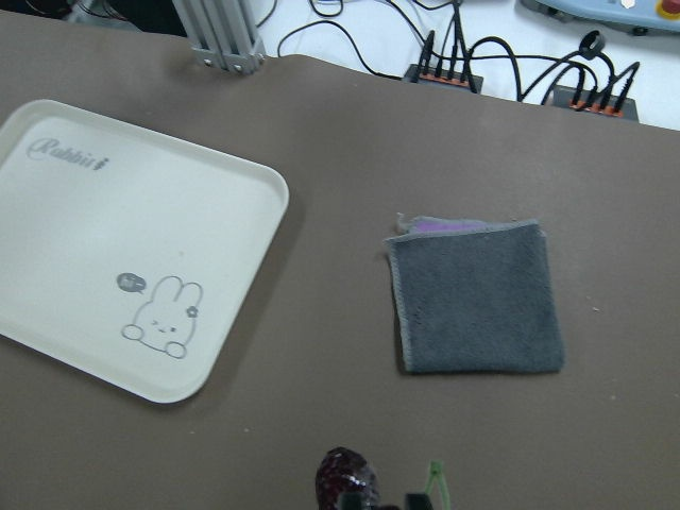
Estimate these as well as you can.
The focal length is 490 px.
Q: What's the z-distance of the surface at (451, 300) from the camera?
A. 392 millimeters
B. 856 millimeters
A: A. 392 millimeters
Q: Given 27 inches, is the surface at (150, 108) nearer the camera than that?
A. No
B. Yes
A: B. Yes
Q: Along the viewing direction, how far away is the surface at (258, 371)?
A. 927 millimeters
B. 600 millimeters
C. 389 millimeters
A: C. 389 millimeters
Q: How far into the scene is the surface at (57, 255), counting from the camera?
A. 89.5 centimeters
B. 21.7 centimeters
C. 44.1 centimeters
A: C. 44.1 centimeters
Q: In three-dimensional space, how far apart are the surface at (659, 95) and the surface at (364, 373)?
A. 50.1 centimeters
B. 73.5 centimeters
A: A. 50.1 centimeters
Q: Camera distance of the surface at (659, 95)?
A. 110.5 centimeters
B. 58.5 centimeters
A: B. 58.5 centimeters
